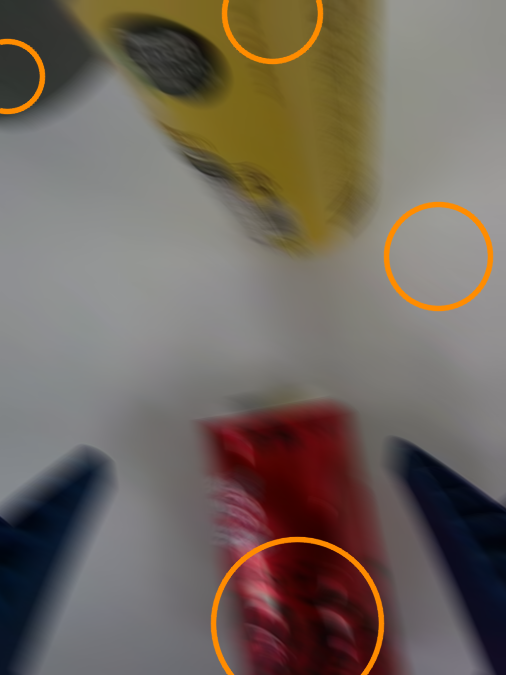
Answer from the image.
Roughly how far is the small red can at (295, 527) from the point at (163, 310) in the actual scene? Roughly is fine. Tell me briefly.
About 117 mm apart.
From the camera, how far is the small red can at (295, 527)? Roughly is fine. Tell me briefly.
122 mm.
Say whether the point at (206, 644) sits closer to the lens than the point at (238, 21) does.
No
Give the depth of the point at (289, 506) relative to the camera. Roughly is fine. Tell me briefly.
Maybe 123 mm.
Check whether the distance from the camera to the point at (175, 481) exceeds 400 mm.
No
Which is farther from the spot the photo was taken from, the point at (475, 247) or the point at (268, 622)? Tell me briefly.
That's the point at (475, 247).
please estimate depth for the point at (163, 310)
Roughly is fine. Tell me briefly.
198 mm.
